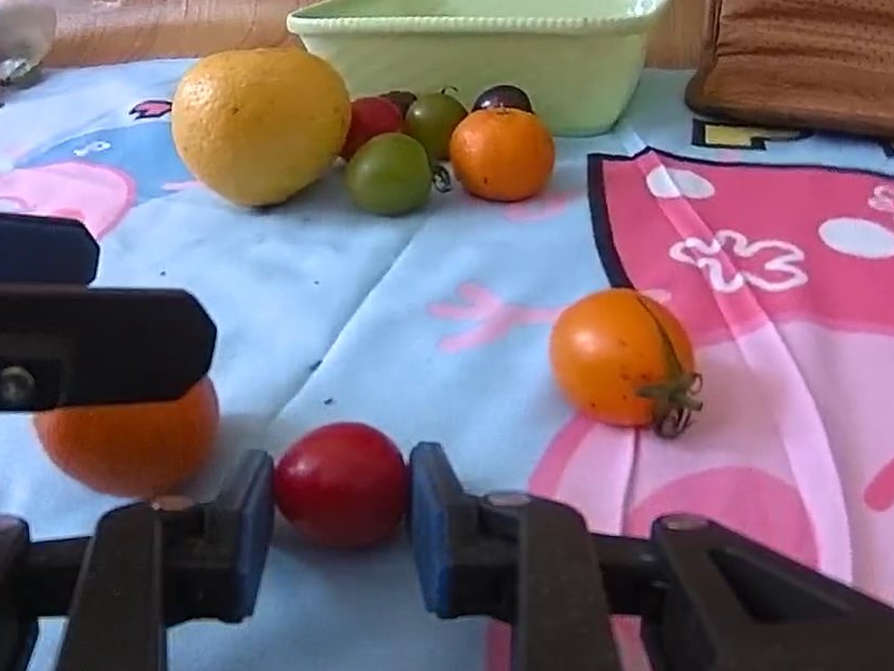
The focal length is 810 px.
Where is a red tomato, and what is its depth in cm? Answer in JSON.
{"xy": [341, 484], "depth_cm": 13.4}
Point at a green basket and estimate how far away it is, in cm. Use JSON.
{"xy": [556, 37], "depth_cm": 29.9}
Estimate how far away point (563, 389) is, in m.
0.176
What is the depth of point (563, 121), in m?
0.326
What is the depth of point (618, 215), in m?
0.257
